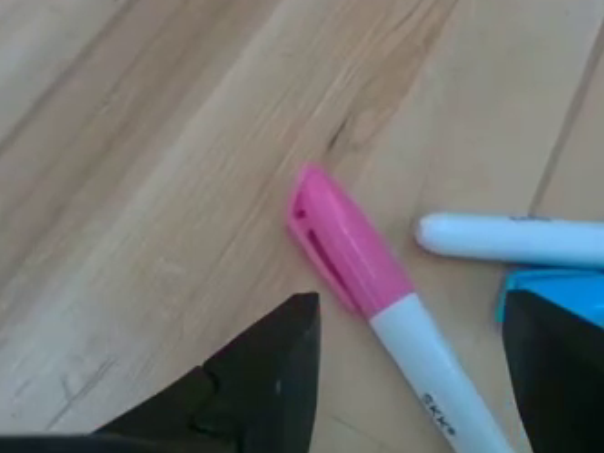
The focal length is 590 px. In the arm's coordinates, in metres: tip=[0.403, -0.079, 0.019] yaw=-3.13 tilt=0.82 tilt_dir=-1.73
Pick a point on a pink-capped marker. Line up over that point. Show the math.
Pink-capped marker: pixel (333, 231)
Going straight down, the gripper lands at: (396, 346)
Offset right in the picture ≈ -0.015 m
Offset up in the picture ≈ 0.025 m
Picture right, in the arm's axes = (cos(yaw), sin(yaw)) = (cos(-3.13), sin(-3.13)) = (-1.000, -0.012)
Picture up, in the arm's axes = (-sin(yaw), cos(yaw)) = (0.012, -1.000)
Move = offset right × picture right + offset up × picture up = -0.015 × (-1.000, -0.012) + 0.025 × (0.012, -1.000) = (0.015, -0.025) m
Goal = tip + move = (0.403, -0.079) + (0.015, -0.025) = (0.418, -0.104) m
Length of the move = √(0.015² + (-0.025)²) = 0.029 m
Lined up before moving (within 0.02 m)? 0.029 ≥ 0.02, so no
